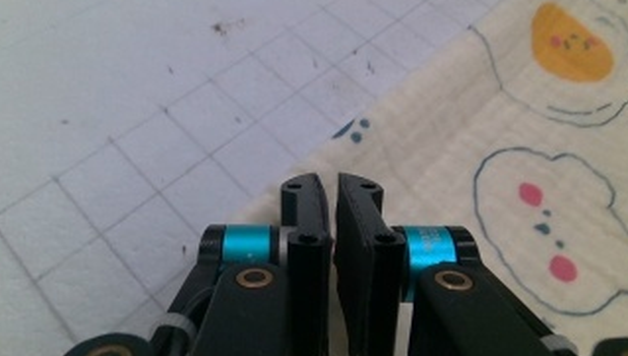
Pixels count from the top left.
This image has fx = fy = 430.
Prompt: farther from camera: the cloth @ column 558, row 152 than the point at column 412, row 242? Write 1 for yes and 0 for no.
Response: 1

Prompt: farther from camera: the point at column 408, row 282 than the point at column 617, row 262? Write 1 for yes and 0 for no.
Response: 0

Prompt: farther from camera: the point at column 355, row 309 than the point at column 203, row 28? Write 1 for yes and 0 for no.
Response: 0

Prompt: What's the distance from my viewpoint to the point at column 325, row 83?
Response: I'd say 0.154 m.

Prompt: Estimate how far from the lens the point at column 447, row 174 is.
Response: About 0.141 m.

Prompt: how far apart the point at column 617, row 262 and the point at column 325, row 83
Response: They're about 0.107 m apart.

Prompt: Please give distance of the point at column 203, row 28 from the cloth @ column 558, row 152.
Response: Around 0.135 m.

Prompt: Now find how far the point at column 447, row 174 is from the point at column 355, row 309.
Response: Looks like 0.077 m.

